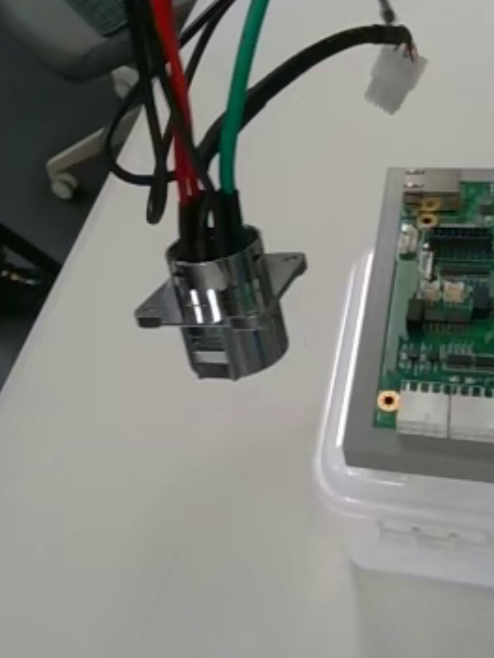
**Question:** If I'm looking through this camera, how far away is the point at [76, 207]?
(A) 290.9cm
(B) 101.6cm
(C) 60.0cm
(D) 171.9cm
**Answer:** D

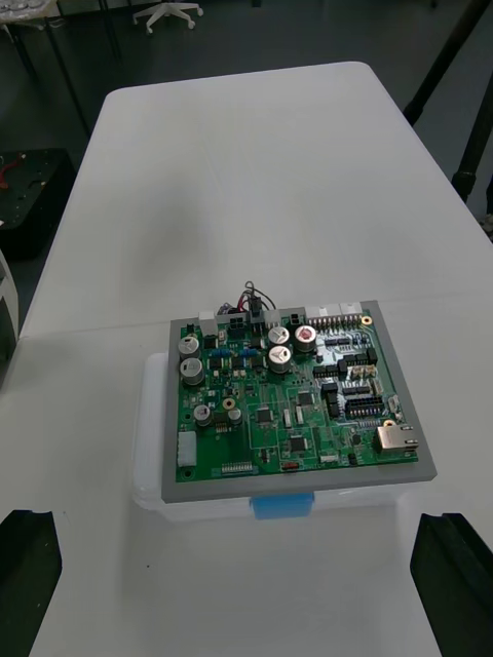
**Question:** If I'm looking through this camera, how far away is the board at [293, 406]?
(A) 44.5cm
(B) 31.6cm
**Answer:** B

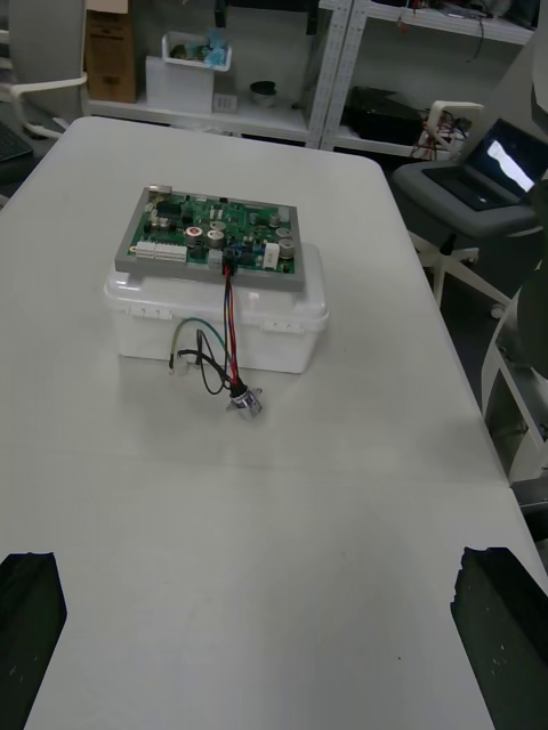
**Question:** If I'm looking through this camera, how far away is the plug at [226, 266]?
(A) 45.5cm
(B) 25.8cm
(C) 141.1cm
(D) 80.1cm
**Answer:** A

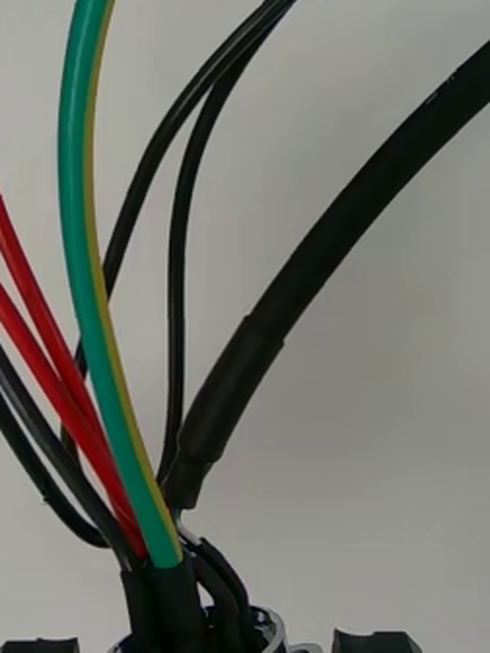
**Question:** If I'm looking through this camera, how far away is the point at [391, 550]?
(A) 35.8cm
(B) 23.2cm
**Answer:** B

